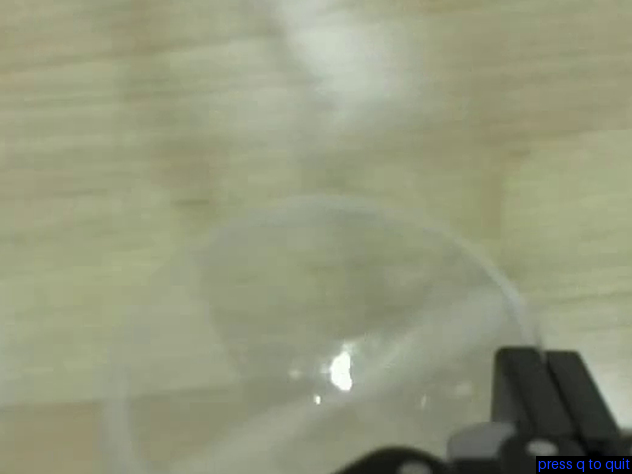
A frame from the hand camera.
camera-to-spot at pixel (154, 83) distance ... 0.20 m
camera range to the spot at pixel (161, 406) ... 0.22 m
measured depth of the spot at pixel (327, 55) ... 0.19 m
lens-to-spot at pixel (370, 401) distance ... 0.21 m
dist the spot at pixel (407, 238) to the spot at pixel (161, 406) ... 0.08 m
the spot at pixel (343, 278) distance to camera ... 0.21 m
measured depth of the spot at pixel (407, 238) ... 0.20 m
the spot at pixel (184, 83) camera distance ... 0.20 m
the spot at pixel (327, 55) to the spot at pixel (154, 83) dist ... 0.04 m
